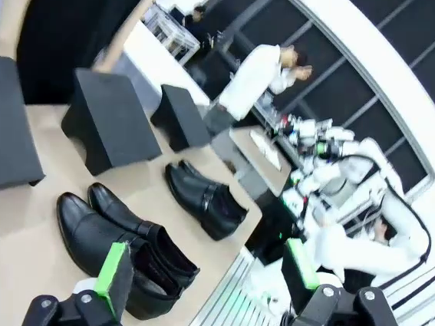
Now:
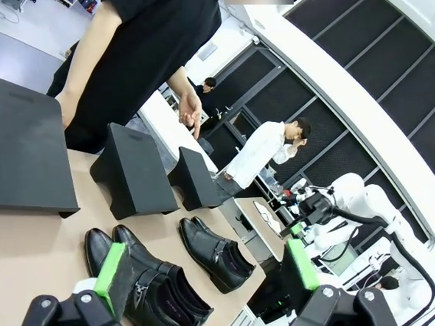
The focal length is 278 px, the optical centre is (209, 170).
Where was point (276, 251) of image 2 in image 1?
[274, 184]
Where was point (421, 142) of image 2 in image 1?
[424, 73]
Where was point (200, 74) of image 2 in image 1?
[188, 2]
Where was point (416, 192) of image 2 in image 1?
[415, 126]
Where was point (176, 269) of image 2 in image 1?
[157, 229]
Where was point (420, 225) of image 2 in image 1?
[420, 159]
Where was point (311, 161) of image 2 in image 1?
[308, 89]
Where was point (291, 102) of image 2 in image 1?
[285, 28]
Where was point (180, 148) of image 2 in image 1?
[163, 86]
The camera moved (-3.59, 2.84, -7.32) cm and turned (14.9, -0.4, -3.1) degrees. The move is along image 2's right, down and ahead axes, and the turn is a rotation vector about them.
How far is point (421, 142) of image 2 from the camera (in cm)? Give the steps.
Same point in image 1: (424, 73)
Lens distortion: too large to triangulate
Depth ~ 312.5 cm
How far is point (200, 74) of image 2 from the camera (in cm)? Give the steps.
Same point in image 1: (188, 2)
Lens distortion: too large to triangulate
Depth ~ 478.6 cm
